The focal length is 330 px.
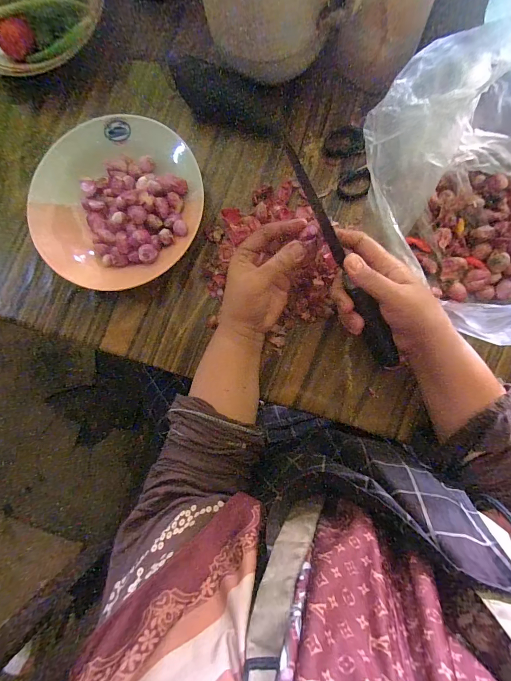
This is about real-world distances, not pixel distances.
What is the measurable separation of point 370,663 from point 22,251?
0.52 m

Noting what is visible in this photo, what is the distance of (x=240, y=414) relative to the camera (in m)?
0.35

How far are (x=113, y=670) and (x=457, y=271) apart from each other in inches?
16.84

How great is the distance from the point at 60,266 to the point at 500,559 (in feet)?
1.52

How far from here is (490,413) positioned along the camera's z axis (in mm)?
293

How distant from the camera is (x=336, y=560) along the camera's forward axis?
0.667 feet

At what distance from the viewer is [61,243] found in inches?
15.40

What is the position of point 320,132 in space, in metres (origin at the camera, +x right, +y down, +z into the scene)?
(0.077, -0.247, 0.393)

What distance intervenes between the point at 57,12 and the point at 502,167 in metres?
0.54

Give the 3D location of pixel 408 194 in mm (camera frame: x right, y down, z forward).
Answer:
(153, -147, 331)

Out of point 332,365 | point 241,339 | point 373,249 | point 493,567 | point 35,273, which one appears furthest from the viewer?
point 35,273

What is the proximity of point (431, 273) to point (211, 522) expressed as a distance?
0.34 metres

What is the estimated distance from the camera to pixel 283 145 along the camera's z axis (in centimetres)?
39.9

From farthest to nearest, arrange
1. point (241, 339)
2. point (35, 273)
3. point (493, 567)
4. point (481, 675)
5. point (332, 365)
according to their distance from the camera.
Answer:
point (35, 273) > point (332, 365) > point (241, 339) > point (493, 567) > point (481, 675)

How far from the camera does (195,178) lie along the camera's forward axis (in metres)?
0.37

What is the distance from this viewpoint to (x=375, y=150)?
0.32 meters

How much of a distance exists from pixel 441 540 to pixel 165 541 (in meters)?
0.21

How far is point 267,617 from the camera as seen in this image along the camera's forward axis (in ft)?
0.61

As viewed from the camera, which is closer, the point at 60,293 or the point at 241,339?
the point at 241,339

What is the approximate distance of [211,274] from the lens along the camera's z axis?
396 mm

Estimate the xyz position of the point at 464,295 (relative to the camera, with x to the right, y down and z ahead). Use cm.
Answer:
(22.5, -4.9, 35.5)

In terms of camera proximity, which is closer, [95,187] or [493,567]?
[493,567]
